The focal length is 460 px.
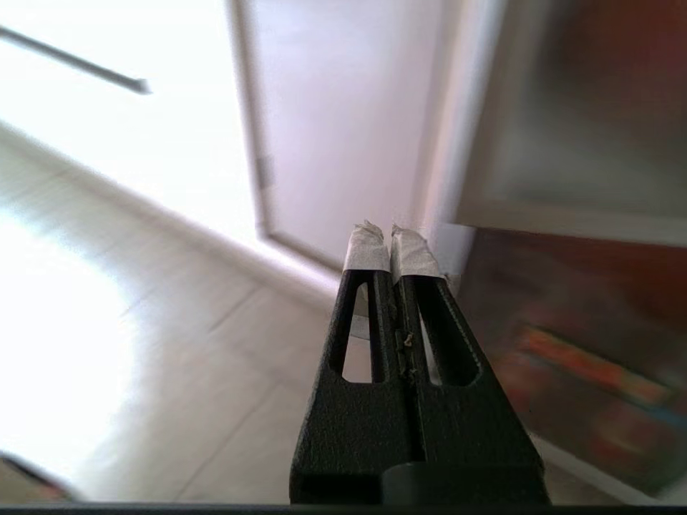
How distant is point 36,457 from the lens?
126.0cm

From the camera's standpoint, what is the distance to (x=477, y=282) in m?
0.888

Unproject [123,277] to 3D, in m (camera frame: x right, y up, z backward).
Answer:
(-0.803, -0.071, -1.678)

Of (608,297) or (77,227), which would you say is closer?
(608,297)

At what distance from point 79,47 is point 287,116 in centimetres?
96.2

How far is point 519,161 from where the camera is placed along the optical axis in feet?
1.376

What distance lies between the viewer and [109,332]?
1.523 metres

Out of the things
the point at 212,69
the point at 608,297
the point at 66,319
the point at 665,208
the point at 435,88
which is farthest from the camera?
the point at 66,319

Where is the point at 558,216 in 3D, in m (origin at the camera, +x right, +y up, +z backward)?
(0.215, 0.041, -0.457)

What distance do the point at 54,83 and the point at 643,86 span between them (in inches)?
78.60

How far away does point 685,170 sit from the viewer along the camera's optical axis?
1.339ft

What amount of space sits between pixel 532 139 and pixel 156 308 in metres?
1.460

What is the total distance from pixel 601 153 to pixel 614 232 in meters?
0.099

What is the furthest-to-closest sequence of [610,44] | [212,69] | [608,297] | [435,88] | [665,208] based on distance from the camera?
[212,69]
[435,88]
[608,297]
[665,208]
[610,44]

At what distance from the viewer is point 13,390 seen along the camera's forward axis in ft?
4.571

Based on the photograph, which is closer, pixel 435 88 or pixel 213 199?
pixel 435 88

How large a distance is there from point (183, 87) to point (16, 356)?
3.310 feet

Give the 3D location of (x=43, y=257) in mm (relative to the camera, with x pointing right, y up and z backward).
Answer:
(-1142, 1, -1746)

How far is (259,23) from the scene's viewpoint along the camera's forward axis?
1093mm

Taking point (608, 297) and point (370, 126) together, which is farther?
point (370, 126)

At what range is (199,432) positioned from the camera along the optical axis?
1.304m

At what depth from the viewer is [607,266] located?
714 mm

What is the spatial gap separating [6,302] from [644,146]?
6.236 feet
